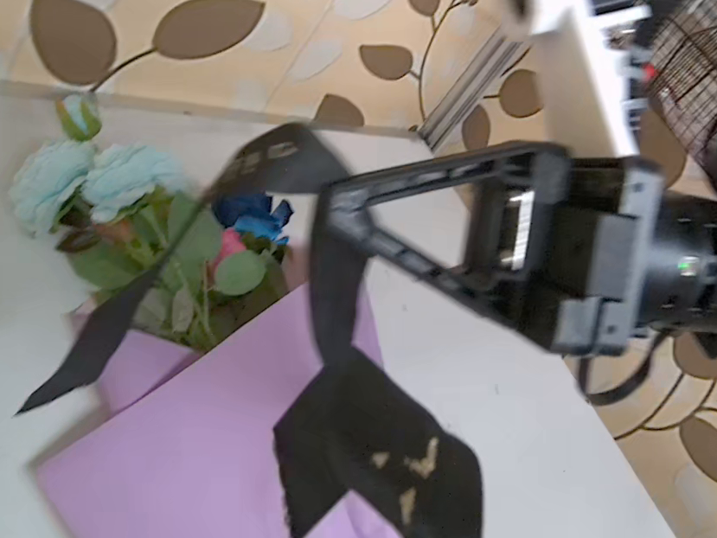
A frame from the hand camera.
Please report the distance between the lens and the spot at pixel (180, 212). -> Roughly 46.5 centimeters.
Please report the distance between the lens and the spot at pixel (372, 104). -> Roughly 85.5 centimeters.
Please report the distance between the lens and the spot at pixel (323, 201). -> Roughly 20.8 centimeters.
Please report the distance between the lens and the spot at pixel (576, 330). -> Roughly 18.3 centimeters.
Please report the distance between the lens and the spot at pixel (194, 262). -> Roughly 47.0 centimeters.
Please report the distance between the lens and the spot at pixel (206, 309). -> Roughly 46.6 centimeters.
